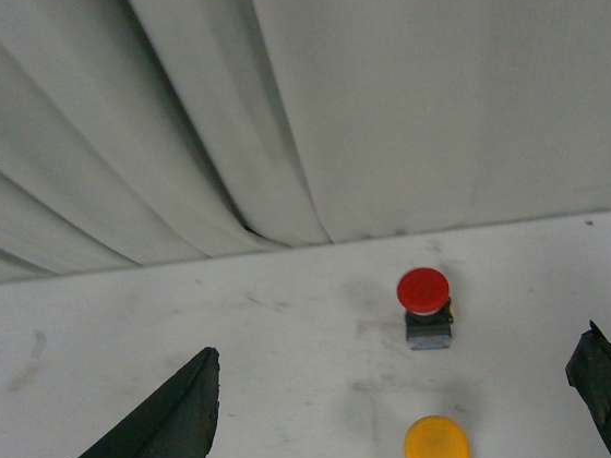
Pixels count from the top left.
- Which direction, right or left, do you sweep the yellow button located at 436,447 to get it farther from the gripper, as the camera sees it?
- Right
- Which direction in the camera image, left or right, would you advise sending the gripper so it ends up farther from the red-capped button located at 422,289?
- Left
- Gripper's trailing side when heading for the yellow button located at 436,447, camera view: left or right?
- Left
